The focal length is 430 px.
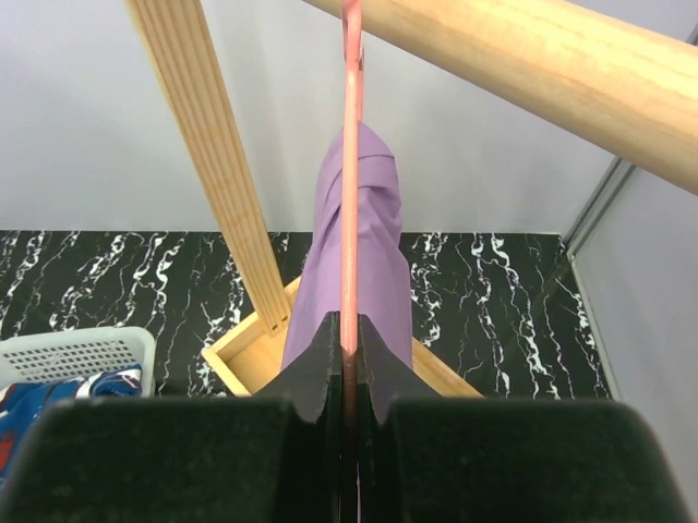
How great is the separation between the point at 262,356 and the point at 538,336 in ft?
1.424

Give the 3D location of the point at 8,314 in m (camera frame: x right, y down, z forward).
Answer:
(-0.588, 0.082, 0.719)

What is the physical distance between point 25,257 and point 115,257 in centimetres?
17.2

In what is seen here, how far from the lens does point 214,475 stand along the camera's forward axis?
30 mm

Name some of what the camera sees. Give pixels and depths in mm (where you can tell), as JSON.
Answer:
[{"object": "lilac trousers", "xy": [376, 263], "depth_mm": 235}, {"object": "thin pink hanger", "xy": [349, 208]}]

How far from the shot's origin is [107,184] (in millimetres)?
715

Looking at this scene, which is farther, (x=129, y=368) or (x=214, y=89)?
(x=129, y=368)

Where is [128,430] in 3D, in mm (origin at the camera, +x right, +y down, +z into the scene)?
(-17, 12, 32)

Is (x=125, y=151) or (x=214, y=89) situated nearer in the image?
(x=214, y=89)

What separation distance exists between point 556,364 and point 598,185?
0.970 ft

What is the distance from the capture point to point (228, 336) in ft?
2.068

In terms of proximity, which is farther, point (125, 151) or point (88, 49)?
point (125, 151)

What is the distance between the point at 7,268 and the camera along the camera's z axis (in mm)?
775

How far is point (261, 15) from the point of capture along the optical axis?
1.576 feet

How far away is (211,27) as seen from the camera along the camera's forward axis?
1.615 feet

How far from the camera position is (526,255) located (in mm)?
764

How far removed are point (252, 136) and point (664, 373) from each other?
25.25 inches

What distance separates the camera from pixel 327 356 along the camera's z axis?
0.100 m
